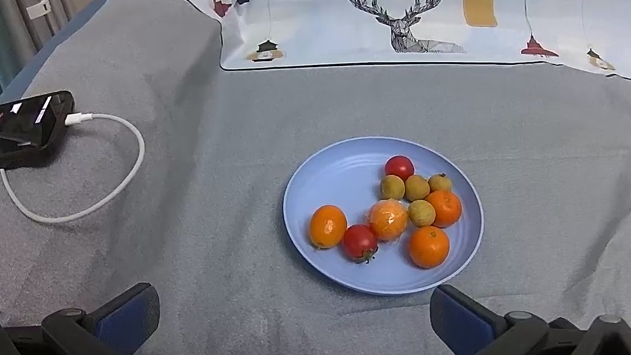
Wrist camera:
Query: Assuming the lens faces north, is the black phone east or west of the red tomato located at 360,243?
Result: West.
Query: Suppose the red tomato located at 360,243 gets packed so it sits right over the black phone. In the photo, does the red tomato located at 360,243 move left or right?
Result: Left.
